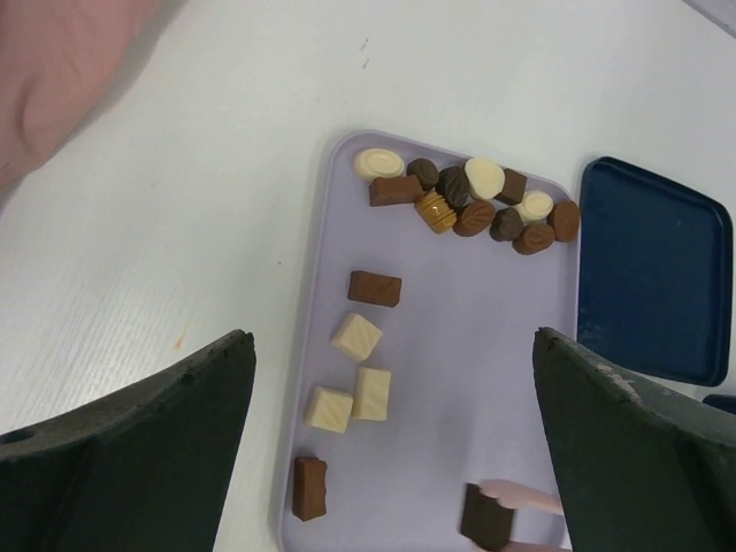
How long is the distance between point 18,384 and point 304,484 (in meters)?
0.171

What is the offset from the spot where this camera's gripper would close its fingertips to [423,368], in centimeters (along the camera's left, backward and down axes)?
(-3.4, -21.2, 4.8)

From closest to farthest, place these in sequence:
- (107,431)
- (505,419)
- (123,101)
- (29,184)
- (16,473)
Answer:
(16,473), (107,431), (29,184), (123,101), (505,419)

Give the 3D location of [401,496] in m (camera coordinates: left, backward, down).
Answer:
(-0.024, -0.342, 0.153)

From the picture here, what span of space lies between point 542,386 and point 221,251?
0.249 metres

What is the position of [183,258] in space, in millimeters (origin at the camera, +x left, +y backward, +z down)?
(117, -324, -11)

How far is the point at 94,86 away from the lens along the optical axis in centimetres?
29.4

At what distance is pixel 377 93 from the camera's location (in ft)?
1.259

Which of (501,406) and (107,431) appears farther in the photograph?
(501,406)

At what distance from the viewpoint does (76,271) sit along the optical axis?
30.5cm

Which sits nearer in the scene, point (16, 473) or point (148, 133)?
point (16, 473)

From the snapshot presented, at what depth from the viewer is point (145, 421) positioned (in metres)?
0.087

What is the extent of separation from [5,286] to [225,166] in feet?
0.475

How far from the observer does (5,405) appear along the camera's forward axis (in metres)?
0.285

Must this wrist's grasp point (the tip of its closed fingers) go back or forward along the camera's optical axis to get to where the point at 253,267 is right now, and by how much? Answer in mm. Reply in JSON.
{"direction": "forward", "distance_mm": 188}

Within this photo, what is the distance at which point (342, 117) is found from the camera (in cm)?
37.2

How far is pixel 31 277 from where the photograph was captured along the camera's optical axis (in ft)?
0.976

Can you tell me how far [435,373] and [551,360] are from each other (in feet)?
0.793

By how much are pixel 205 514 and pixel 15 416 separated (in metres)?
0.236

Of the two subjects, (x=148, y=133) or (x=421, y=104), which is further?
(x=421, y=104)

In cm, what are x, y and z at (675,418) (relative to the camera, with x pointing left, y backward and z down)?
(-5.0, -7.7, 2.3)

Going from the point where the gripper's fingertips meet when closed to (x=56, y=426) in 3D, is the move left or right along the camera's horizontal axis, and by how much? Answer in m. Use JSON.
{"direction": "left", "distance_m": 0.058}

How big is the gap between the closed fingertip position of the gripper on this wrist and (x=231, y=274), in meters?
0.207

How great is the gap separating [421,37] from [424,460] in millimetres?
331

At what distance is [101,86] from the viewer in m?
0.298

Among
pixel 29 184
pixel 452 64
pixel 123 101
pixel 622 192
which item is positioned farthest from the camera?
pixel 622 192

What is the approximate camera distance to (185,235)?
326 mm
